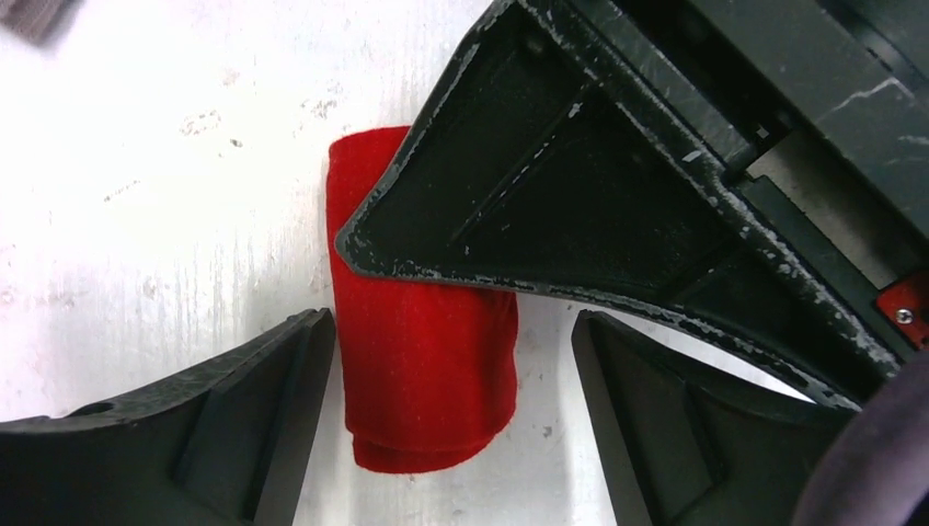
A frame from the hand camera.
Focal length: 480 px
### Which way should the end effector shift to line up with the brown fabric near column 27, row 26, left or right?
left

### Looking down the gripper's axis, how far ahead of the tips is the brown fabric? No need to be exact.
2 inches

### fingertips to the red sock under 0.54 inches?
no

